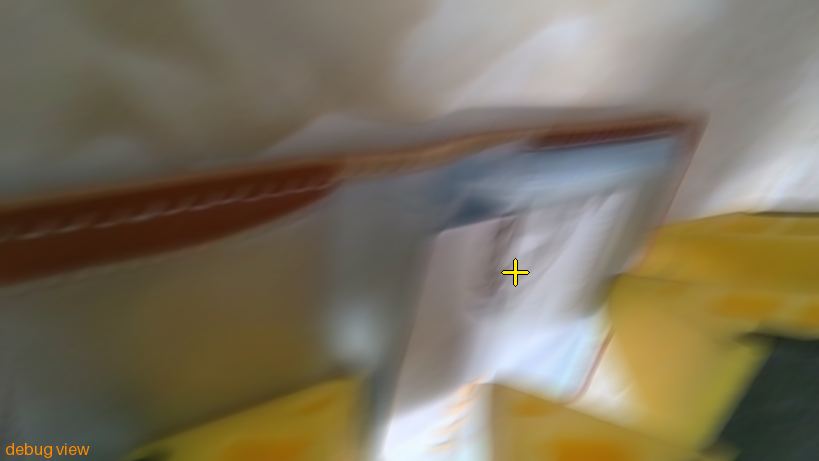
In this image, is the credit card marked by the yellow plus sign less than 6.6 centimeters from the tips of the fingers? yes
